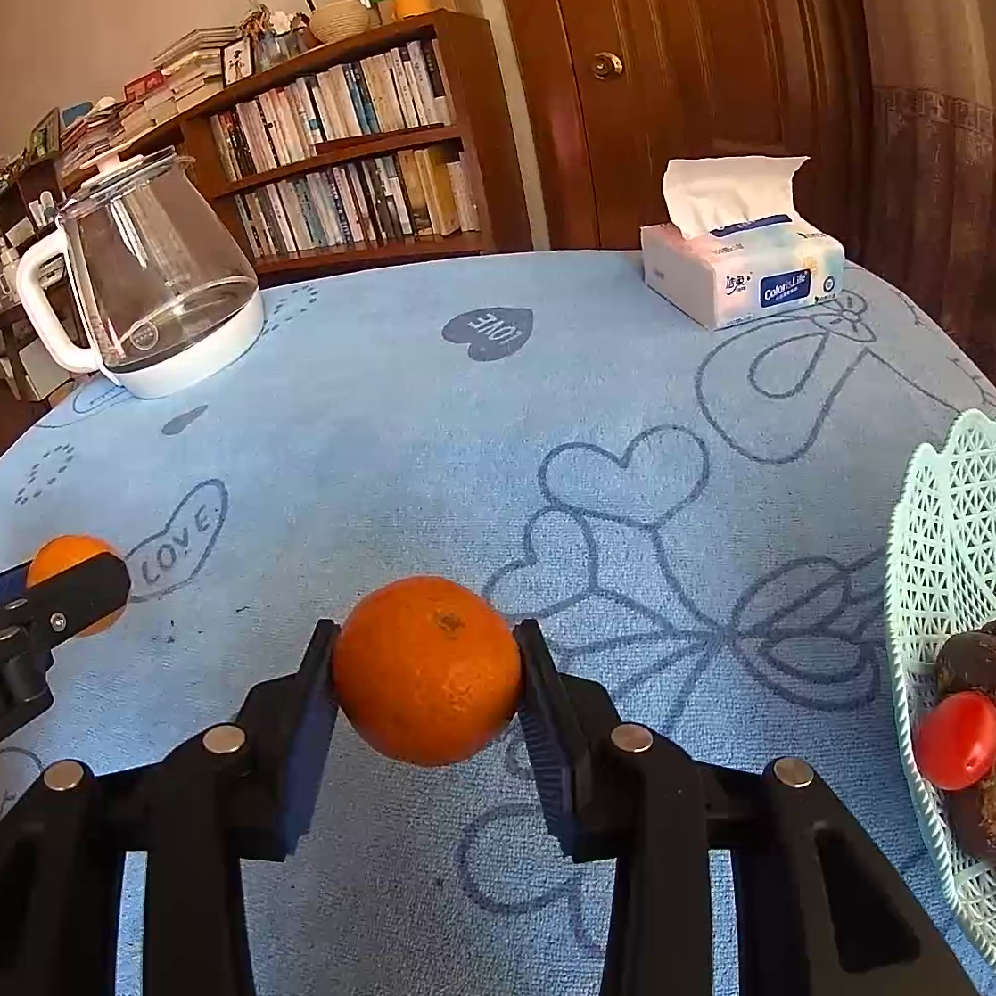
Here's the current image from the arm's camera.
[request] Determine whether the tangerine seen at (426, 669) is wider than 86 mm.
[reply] No
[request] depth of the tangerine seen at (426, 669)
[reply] 94 mm
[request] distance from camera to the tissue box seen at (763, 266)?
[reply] 270 mm
